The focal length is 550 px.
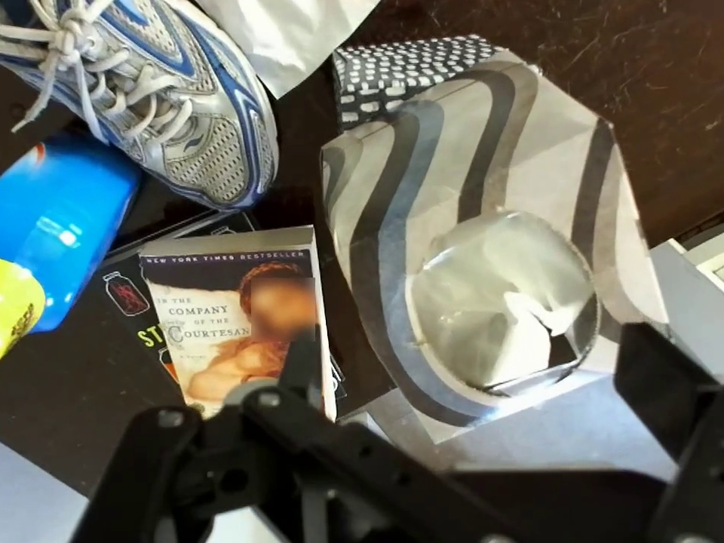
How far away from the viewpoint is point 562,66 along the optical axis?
42.7 centimetres

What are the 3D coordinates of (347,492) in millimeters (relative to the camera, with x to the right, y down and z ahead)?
(-2, 34, 85)

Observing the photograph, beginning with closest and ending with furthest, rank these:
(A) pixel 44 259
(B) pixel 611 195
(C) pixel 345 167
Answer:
(B) pixel 611 195 < (C) pixel 345 167 < (A) pixel 44 259

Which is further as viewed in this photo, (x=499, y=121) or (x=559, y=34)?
(x=559, y=34)

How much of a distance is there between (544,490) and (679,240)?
3.478 feet

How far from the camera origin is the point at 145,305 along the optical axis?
471mm

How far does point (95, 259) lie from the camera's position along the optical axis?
363 millimetres

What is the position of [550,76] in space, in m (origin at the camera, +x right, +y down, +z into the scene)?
(0.147, -0.152, 0.431)

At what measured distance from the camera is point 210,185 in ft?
1.293

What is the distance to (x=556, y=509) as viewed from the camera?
0.282ft

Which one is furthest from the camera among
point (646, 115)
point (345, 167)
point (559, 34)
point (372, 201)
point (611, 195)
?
point (646, 115)

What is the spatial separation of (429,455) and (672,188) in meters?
1.469

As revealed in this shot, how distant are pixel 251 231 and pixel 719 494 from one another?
0.403 metres

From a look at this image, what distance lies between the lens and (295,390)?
0.124 meters

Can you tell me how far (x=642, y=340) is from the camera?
14.4 centimetres

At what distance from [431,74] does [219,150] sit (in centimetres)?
15.8

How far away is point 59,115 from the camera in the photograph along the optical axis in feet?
1.368

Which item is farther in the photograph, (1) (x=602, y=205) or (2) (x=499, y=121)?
(2) (x=499, y=121)

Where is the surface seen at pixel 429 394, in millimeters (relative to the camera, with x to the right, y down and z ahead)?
(29, 52, 234)

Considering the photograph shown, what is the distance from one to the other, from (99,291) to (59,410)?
0.570 feet

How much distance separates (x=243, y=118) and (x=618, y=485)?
0.341 meters

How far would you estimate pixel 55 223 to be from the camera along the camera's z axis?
0.334m

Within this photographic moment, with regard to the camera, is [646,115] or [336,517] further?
[646,115]
